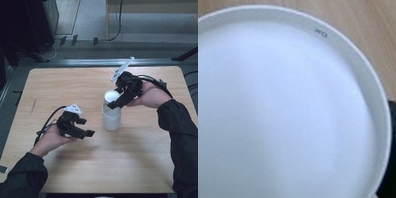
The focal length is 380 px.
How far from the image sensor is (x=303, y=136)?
0.08 metres

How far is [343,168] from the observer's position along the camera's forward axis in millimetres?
78

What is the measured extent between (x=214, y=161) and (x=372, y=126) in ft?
0.11

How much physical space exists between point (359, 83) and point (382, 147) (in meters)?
0.01

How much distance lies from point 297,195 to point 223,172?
15 millimetres

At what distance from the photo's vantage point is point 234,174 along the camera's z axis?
74mm

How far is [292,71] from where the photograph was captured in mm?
81

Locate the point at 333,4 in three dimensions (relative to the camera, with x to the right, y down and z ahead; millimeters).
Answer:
(26, -72, 305)

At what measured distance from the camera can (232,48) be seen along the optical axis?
80 mm

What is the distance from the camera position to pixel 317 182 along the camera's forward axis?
76 mm

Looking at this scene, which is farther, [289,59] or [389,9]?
[389,9]

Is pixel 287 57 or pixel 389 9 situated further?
pixel 389 9

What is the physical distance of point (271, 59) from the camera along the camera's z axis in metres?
0.08

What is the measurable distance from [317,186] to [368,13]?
247mm

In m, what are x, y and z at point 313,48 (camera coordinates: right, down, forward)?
(0.003, -0.011, 0.083)

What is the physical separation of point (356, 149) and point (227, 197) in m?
0.03

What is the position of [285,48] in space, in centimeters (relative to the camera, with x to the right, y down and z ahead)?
(-0.3, -1.1, 8.2)

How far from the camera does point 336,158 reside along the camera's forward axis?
0.256 ft

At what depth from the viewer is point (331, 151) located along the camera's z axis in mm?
78
